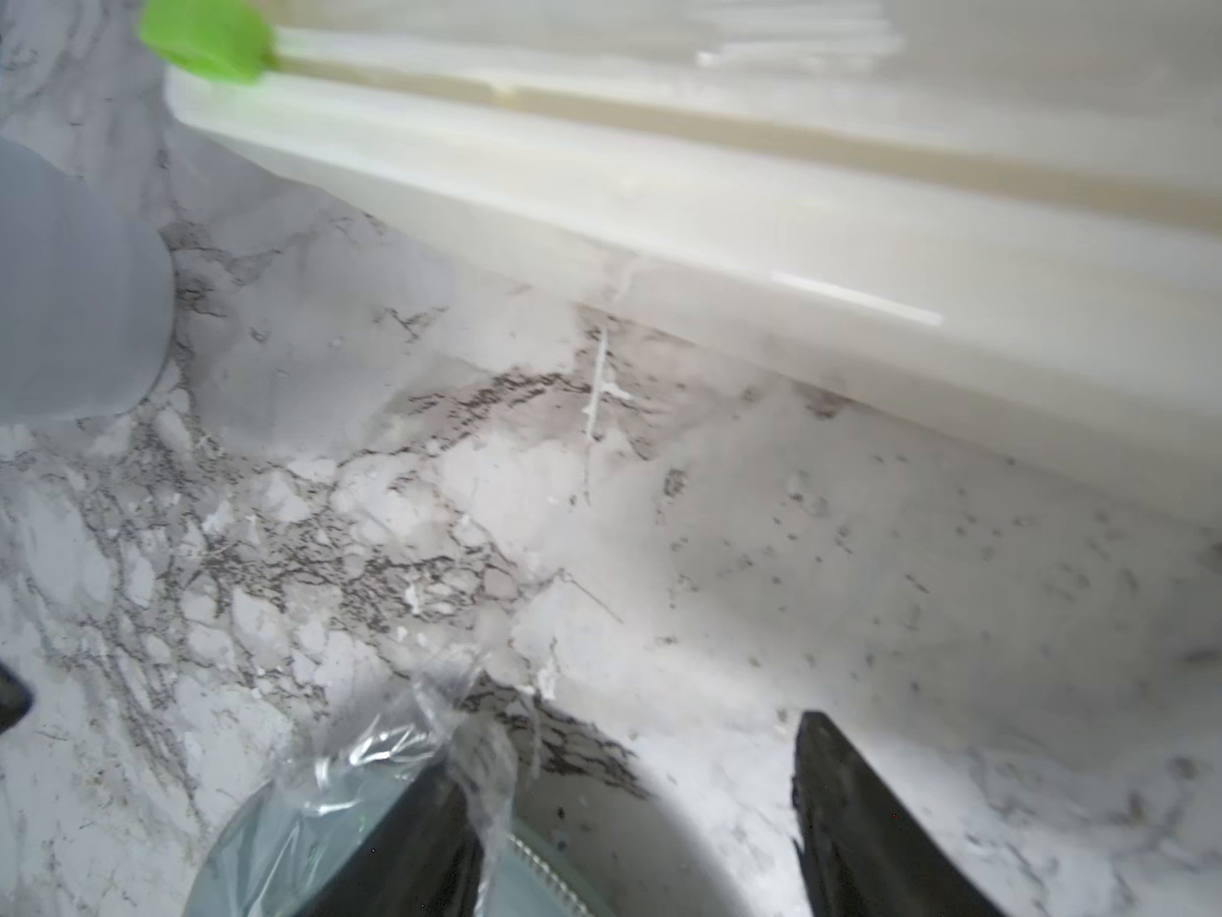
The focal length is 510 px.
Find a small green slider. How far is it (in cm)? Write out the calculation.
Location: (211, 36)
Edge pixels: (143, 42), (272, 42)
Size in pixels = 272 - 143 = 129 px
Real size ≈ 2.1 cm
Depth = focal length * real size / size in pixels = 510 * 2.1 / 129 = 8.3 cm
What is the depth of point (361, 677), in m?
0.176
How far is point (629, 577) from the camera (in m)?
0.137
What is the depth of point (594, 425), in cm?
14.3
